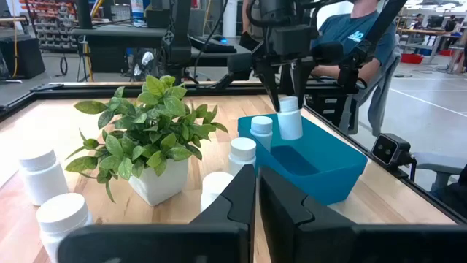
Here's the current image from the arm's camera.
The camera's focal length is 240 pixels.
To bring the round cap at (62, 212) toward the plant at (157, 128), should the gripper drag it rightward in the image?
yes
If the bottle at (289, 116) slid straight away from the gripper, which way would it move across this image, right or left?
right
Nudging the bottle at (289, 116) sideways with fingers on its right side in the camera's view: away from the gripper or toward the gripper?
toward the gripper
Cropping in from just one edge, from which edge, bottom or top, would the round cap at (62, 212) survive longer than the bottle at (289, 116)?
top
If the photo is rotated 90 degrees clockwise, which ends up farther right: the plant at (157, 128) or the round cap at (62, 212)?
the plant
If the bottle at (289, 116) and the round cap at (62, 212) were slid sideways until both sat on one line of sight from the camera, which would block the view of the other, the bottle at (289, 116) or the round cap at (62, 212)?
the round cap
